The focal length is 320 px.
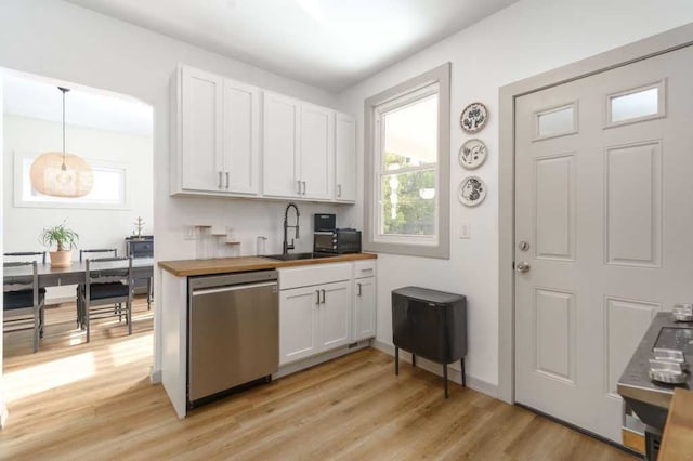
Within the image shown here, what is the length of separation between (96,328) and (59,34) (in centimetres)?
312

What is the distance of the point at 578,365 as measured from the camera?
1.92m

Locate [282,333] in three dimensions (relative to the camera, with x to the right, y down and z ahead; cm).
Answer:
(-50, 81, 251)

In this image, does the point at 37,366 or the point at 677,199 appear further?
the point at 37,366

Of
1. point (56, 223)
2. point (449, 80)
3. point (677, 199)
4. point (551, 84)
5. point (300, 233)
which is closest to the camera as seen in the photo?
point (677, 199)

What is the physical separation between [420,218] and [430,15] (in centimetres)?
156

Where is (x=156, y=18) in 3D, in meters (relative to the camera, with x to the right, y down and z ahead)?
(-1.39, -1.55, 2.35)

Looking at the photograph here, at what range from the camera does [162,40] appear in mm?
2553

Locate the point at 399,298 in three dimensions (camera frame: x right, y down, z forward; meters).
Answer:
(0.42, 0.54, 2.58)

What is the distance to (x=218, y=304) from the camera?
215 centimetres

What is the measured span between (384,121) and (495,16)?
1250 millimetres

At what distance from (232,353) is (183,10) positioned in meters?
2.42

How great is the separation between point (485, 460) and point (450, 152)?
6.69ft

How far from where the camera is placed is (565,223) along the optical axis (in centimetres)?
198

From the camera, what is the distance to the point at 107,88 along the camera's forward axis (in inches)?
91.5

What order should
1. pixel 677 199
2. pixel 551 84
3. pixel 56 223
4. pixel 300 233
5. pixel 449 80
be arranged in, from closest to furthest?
1. pixel 677 199
2. pixel 551 84
3. pixel 449 80
4. pixel 300 233
5. pixel 56 223

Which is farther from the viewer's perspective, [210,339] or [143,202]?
[143,202]

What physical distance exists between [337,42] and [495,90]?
1.32 meters

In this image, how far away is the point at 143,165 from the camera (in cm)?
554

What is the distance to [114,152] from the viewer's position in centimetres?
525

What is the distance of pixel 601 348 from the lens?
1.84m

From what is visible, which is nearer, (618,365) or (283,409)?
(618,365)

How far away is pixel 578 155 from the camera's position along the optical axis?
6.28ft
